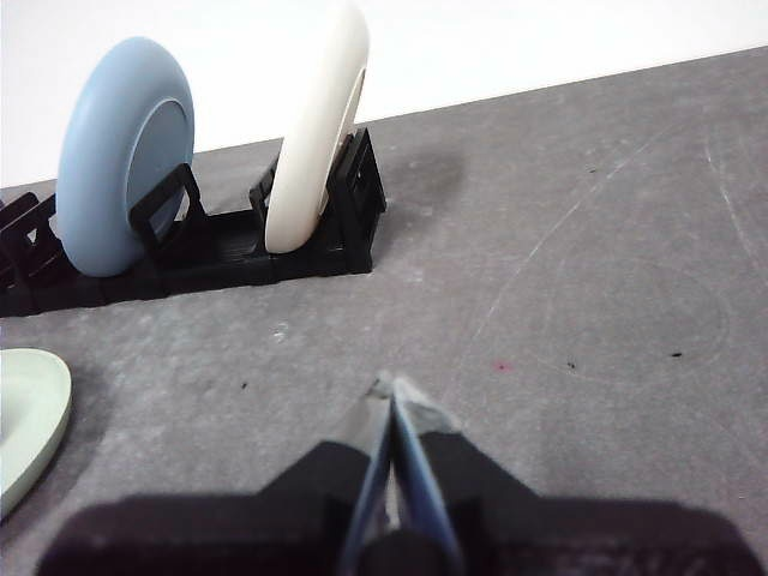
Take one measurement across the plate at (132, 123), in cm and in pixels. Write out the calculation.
Physical size ≈ 17.5 cm
Edge pixels: (68, 257), (172, 56)
Size in the image = sqrt((172 - 68)^2 + (257 - 56)^2) = 226 px
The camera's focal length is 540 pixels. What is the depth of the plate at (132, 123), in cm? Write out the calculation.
Depth = focal length * physical size / size in the image = 540 * 17.5 / 226 = 41.8 cm
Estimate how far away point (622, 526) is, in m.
0.055
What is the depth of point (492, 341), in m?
0.322
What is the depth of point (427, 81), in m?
0.730
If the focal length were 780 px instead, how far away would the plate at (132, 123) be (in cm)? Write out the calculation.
Depth = focal length * physical size / size in the image = 780 * 17.5 / 226 = 60.4 cm
